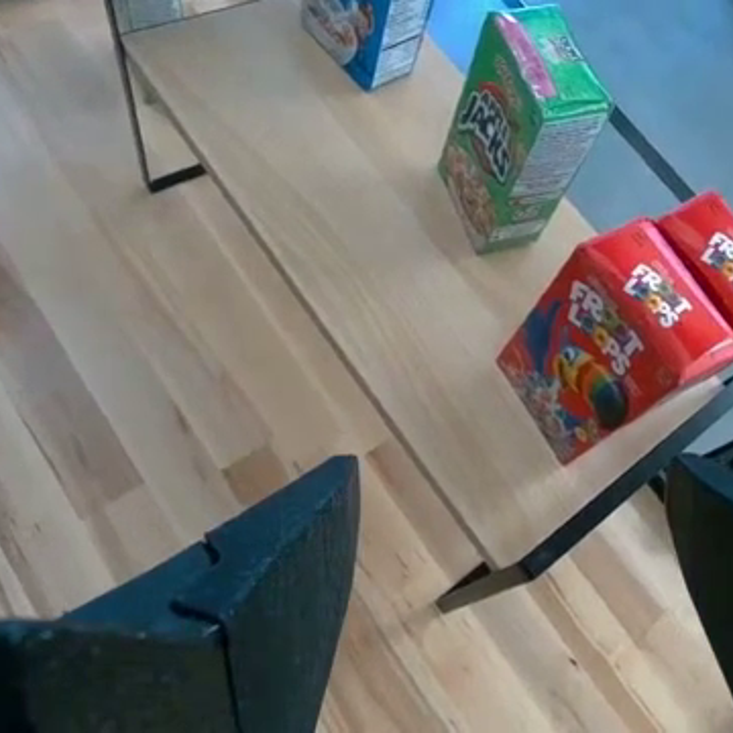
Query: Before I do anything, I need to know how wide the red box at (624, 334) is.
Result: 2.8 inches
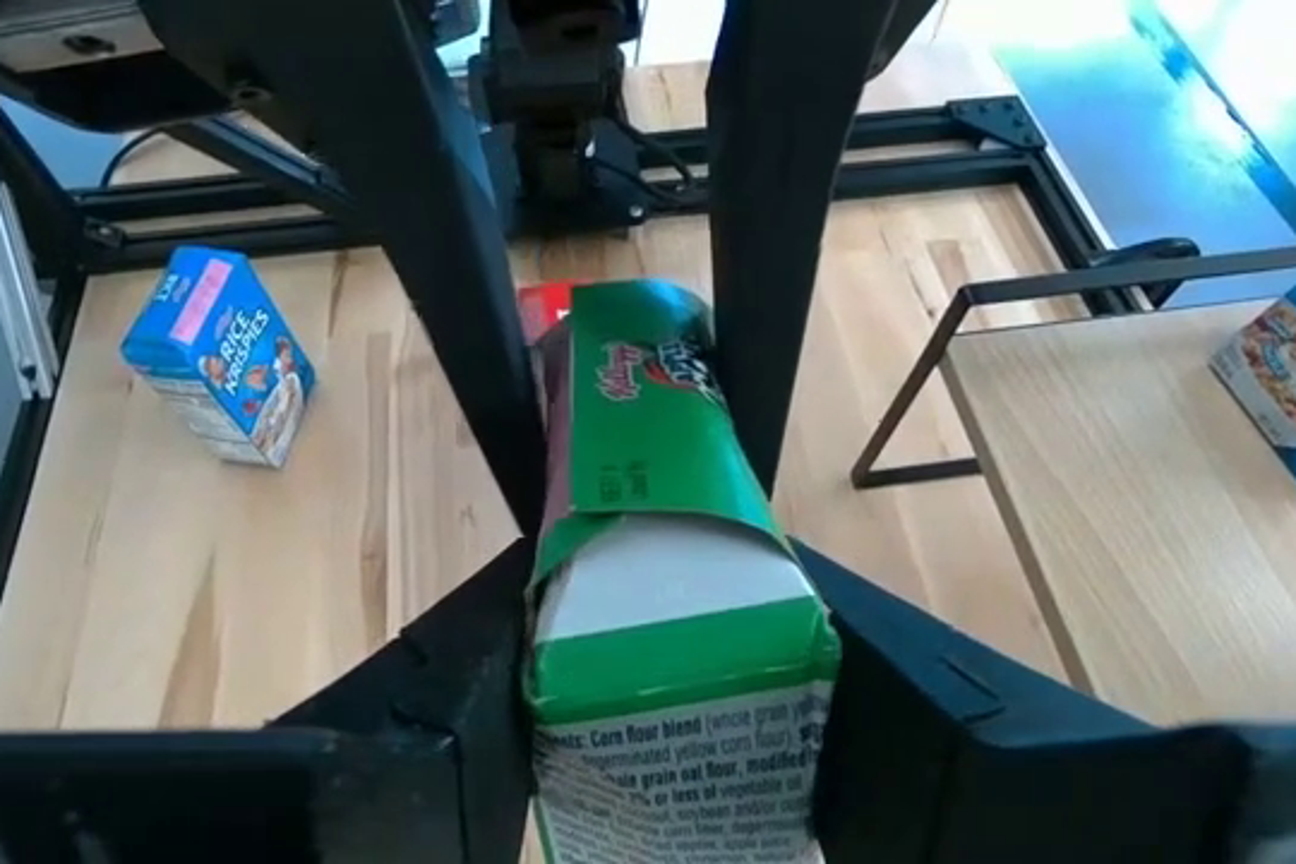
Query: Before I do anything, I need to know how wide the blue cereal box at (207, 346) is.
Result: 3.2 inches
